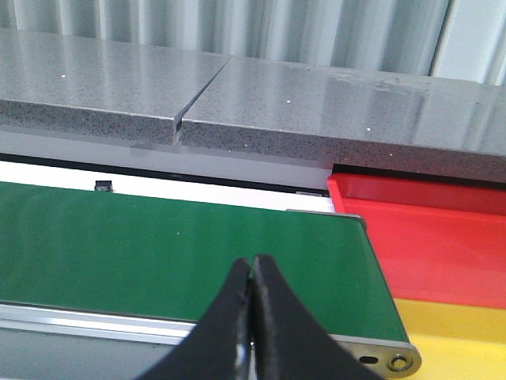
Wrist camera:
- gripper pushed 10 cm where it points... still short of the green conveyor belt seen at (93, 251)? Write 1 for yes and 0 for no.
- 1
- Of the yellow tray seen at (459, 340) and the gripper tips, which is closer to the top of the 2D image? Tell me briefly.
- The gripper tips are nearer the top of the 2D image than the yellow tray seen at (459, 340).
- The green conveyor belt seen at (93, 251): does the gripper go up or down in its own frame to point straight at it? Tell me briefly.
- It's down in the gripper's frame.
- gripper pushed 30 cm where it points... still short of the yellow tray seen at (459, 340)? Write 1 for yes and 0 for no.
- 0
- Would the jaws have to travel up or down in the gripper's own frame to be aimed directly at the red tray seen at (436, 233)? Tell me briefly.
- Go down.
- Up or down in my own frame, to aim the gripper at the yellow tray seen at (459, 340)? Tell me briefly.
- Go down.
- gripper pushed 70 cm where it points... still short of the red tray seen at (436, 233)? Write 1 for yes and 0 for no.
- 0
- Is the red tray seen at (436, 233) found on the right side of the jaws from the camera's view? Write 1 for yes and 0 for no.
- 1
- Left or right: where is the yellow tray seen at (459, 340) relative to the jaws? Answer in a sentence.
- With respect to the fingers, the yellow tray seen at (459, 340) is located on the right.
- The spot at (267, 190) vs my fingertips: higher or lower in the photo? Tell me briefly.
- The spot at (267, 190) is higher in the photo.
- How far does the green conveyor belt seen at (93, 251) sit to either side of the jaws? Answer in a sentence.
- Laterally, the green conveyor belt seen at (93, 251) lies away from the gripper tips by 12.4 cm left.
